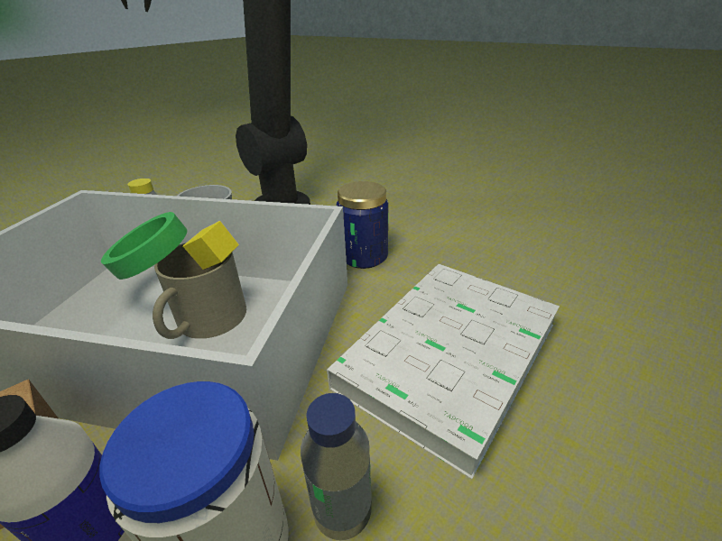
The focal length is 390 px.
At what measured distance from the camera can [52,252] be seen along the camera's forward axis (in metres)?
0.51

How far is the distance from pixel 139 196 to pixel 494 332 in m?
0.48

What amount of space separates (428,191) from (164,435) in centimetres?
69.2

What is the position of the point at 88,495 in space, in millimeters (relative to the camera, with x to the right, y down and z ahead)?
(-174, 144, 252)

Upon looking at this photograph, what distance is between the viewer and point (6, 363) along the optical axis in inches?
13.65

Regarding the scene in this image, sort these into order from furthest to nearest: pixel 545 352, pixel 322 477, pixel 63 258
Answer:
pixel 63 258
pixel 545 352
pixel 322 477

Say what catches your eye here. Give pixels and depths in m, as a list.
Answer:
- book (446, 363): 0.389 m
- bottle (337, 467): 0.242 m
- mug (198, 297): 0.434 m

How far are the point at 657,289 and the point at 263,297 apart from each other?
524mm

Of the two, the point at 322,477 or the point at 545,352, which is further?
the point at 545,352

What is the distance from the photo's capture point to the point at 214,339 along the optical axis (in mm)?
466

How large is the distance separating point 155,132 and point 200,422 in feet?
4.24

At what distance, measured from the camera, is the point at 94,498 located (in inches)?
10.11

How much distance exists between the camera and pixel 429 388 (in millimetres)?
365

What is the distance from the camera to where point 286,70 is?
0.56m

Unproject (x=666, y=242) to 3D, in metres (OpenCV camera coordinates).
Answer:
(0.480, -0.045, 0.619)

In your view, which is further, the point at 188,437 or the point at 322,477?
the point at 322,477

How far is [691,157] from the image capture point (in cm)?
92.4

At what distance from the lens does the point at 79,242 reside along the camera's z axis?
1.809 ft
